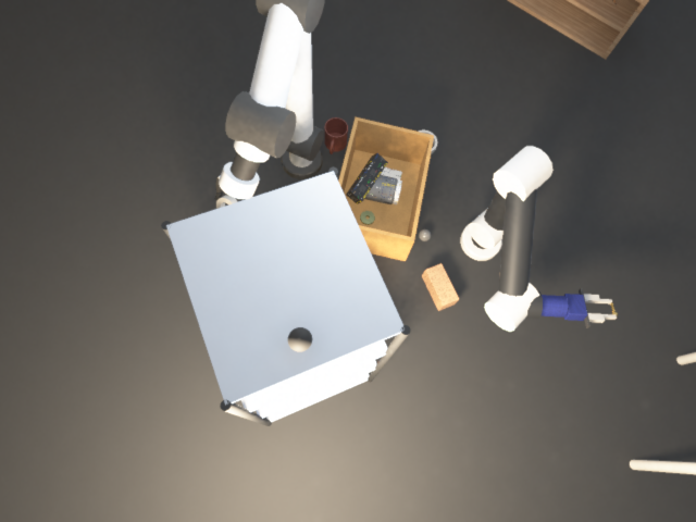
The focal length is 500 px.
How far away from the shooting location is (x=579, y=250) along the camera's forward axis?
5.472 ft

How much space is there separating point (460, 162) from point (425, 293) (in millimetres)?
510

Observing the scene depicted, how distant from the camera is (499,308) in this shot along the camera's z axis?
1.294m

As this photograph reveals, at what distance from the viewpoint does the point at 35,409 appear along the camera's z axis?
1.421 m

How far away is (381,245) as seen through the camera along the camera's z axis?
1.545 m

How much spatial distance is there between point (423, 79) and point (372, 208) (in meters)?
0.584

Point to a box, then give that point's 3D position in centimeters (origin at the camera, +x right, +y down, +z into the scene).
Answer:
[439,287], at (28.5, 8.2, 152.9)

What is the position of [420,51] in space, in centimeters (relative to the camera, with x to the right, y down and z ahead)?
(28.2, -81.3, 192.7)

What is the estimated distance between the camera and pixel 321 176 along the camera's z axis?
945 millimetres

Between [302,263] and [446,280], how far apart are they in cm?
76.2

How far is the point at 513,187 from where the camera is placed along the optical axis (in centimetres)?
123.7

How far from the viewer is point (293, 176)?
66.80 inches

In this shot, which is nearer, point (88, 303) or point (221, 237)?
point (221, 237)

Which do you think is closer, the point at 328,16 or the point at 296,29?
the point at 296,29

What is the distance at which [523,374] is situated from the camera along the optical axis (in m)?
1.513

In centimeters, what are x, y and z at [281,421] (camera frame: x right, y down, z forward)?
(-18.9, 45.7, 143.7)

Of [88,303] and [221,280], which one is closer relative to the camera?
[221,280]

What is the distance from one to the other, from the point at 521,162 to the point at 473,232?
0.350m

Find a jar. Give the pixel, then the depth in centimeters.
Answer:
[385,190], 157.2 centimeters

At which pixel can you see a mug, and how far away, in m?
(336, 129), 1.759 m
